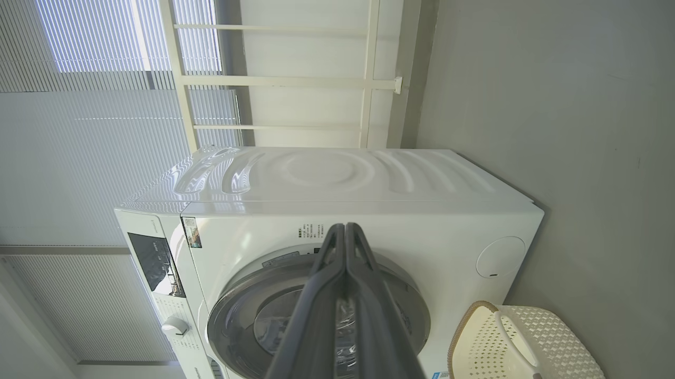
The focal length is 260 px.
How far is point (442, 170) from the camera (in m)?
0.565
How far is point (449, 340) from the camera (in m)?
0.607
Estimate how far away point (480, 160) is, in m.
0.677
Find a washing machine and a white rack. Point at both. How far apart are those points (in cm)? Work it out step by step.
Washing machine: pixel (225, 224), depth ~ 41.7 cm
White rack: pixel (183, 80), depth ~ 86.5 cm
Difference across the image ~ 53.8 cm
Depth difference = 86.5 - 41.7 = 44.8 cm
Distance = sqrt(difference across the image**2 + depth difference**2) = sqrt(53.8**2 + 44.8**2) = 70.0 cm
